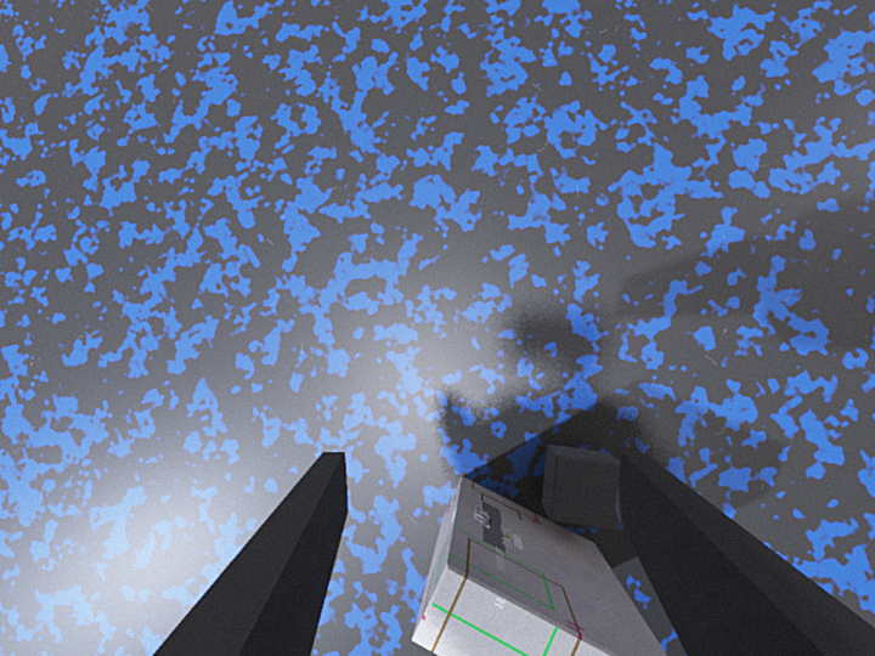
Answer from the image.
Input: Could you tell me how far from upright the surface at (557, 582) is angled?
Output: 0 deg
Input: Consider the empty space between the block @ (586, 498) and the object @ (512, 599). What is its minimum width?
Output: 0.6 centimeters
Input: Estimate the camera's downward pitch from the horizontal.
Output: 82 deg
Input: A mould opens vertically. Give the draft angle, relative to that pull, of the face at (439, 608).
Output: 90 deg
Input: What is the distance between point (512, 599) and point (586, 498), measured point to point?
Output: 8.1 centimeters
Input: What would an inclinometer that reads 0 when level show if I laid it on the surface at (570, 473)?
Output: 0 deg
